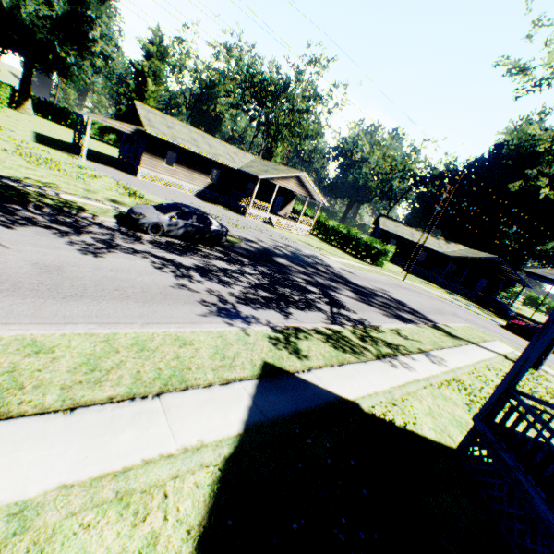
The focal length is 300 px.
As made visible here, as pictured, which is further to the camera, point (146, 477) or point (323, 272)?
point (323, 272)

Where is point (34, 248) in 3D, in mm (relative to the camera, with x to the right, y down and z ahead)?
(-7013, -807, 8501)

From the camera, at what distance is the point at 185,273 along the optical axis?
1105 cm

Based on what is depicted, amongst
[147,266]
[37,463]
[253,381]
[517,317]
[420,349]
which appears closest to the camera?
[37,463]

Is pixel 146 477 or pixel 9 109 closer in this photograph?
pixel 146 477

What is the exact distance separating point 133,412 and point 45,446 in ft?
3.79

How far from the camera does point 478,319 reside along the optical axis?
28.0m

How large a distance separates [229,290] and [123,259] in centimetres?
380

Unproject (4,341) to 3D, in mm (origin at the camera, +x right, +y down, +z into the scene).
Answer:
(-4654, 1099, 4971)

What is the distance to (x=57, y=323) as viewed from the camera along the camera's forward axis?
6030 millimetres

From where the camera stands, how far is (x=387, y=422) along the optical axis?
7.12m

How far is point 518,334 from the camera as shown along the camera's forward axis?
93.3ft

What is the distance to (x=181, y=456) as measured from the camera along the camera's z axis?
426 centimetres

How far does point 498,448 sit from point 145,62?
216ft

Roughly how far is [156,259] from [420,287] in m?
29.5

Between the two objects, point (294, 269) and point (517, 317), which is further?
point (517, 317)

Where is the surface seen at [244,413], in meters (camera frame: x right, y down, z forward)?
(-0.62, 2.58, 5.53)

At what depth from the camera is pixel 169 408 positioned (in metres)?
4.98

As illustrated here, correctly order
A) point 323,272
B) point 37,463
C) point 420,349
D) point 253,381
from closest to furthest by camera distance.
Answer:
point 37,463
point 253,381
point 420,349
point 323,272

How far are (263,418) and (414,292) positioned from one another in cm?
2634

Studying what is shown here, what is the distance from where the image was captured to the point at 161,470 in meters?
3.98

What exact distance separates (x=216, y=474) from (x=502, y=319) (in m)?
41.5

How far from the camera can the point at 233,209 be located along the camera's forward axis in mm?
34422
